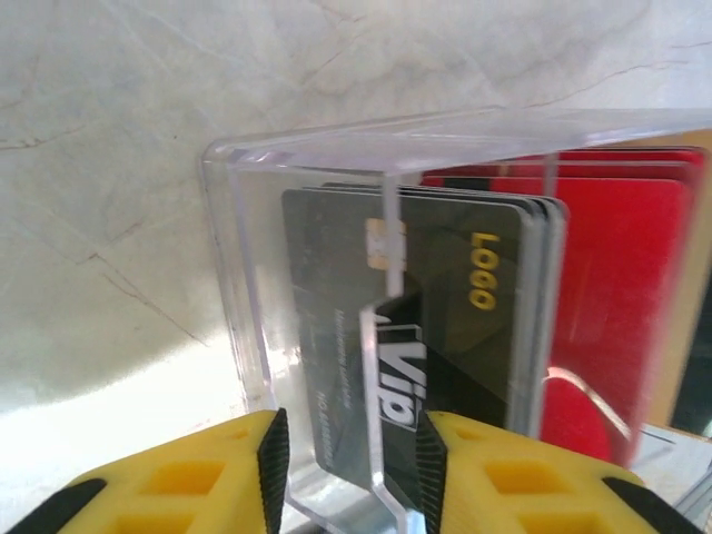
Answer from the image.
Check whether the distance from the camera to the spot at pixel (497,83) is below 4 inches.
no
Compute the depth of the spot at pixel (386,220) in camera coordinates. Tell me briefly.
The estimated depth of the spot at pixel (386,220) from the camera is 8.9 centimeters.
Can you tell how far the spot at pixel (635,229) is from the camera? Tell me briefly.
Relative to the camera, the spot at pixel (635,229) sits at a depth of 9.1 centimeters.
